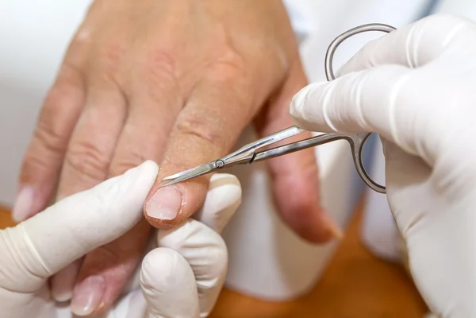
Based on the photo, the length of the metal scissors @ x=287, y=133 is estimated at 9 cm.
